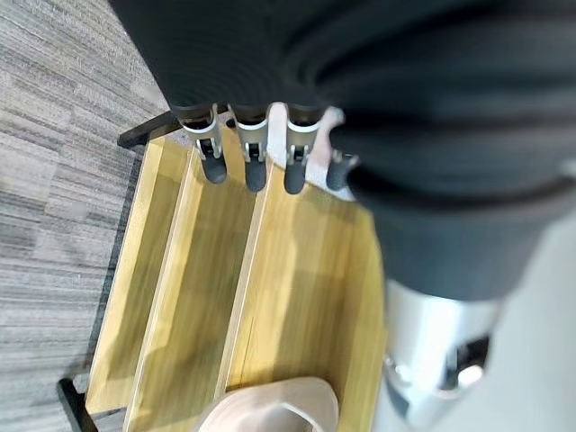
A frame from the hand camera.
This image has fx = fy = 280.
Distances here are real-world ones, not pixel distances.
What's the length of the vector from the spot at (425, 252) to the spot at (293, 76)?
Answer:
Just about 5.2 centimetres.
What's the camera's distance to the spot at (425, 252)?
Answer:
Around 6.9 centimetres.
Give an estimate of the distance between the spot at (339, 255) and the spot at (351, 250).
Answer:
It comes to 2.0 centimetres.
What's the distance from my viewpoint to the spot at (339, 255)?
Answer:
It's 44.1 centimetres away.
By how much does the camera's distance to the spot at (430, 346) exceed its distance to the spot at (507, 247)?
Answer:
Depth difference is 2.6 centimetres.
how far the spot at (507, 247) from the spot at (404, 238)
Answer:
Just about 2.2 centimetres.
Compute the depth of the spot at (404, 238) in camera coordinates.
Answer:
6.9 centimetres from the camera.
